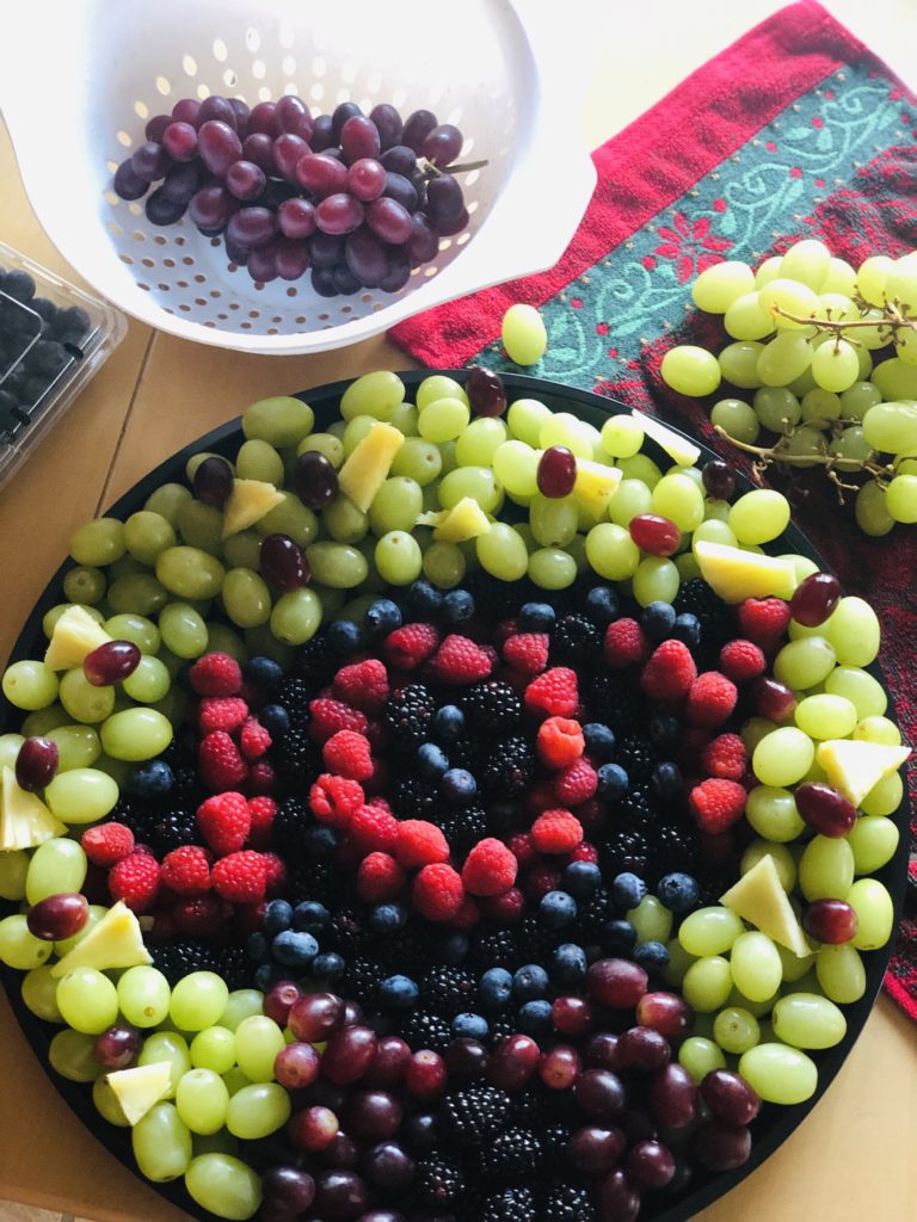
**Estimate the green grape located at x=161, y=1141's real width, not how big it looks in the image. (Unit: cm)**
2

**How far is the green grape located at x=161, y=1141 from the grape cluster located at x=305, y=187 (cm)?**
35

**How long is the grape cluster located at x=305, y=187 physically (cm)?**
13

